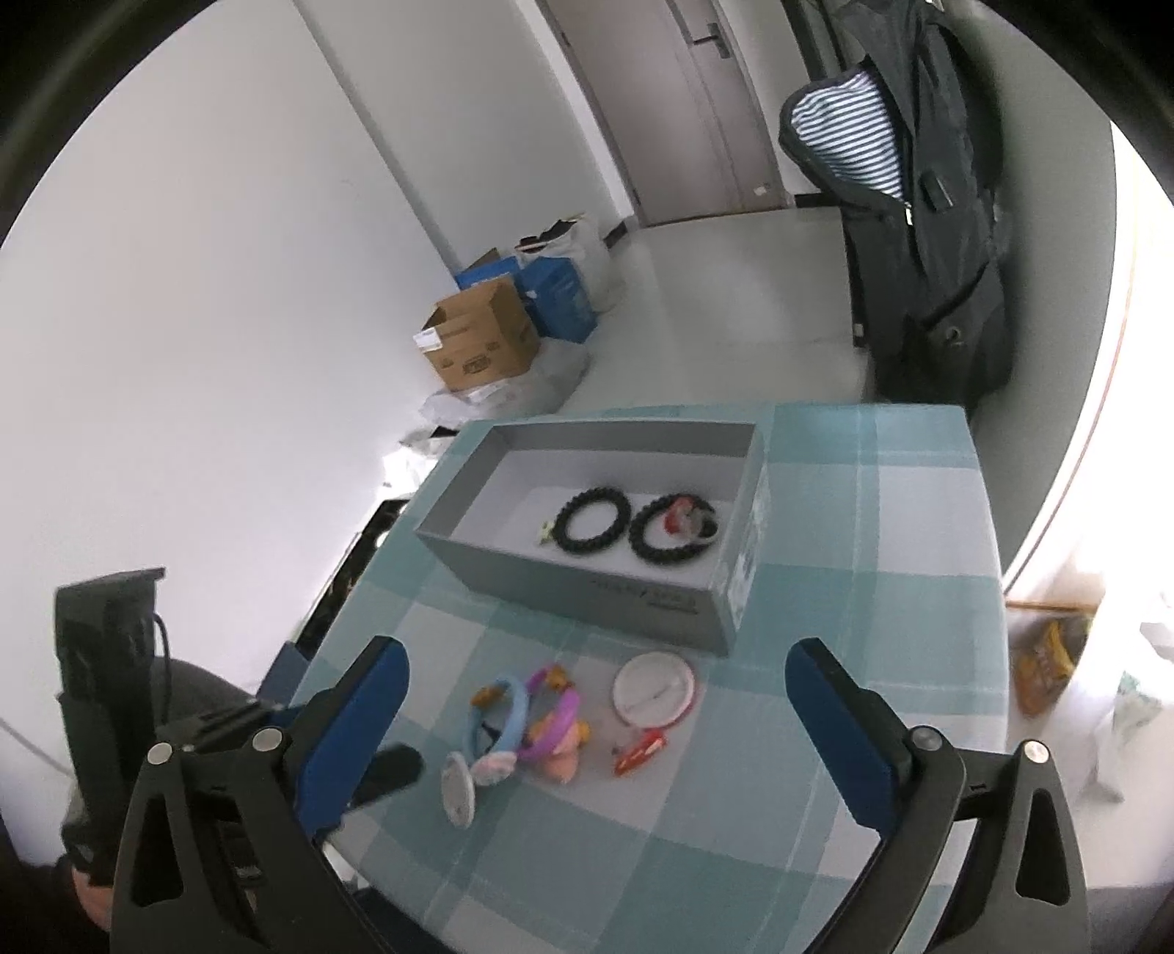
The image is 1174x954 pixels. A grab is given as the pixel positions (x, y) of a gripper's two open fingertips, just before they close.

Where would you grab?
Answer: [[477, 680], [528, 799]]

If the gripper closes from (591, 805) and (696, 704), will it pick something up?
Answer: Yes

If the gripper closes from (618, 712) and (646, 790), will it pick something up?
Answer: Yes

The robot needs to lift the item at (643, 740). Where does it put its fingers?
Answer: [[635, 714], [650, 781]]

